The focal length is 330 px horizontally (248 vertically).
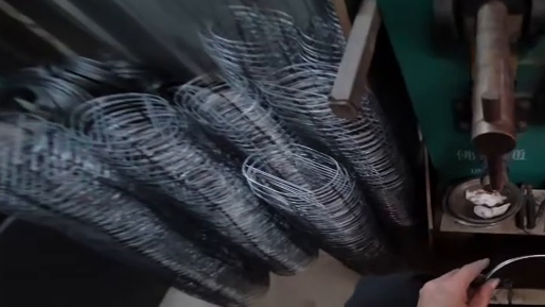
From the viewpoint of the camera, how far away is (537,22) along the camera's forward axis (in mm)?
405

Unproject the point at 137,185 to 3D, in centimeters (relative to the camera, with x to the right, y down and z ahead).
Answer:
(-22.8, 9.1, 88.9)

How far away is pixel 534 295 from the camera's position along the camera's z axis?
613mm

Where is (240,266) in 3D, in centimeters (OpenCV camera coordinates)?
(-11.1, 44.4, 117.3)

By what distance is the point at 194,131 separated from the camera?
2.622ft

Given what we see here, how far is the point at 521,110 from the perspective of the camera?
59.3cm

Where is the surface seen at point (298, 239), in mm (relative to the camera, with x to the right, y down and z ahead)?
(43, 328, 1101)

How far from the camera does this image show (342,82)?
0.476 metres

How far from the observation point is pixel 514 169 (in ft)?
2.566

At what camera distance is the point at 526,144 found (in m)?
0.704

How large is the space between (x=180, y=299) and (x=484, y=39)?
129.6 centimetres

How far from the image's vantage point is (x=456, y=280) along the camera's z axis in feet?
0.977

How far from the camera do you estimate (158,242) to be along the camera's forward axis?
39.71 inches
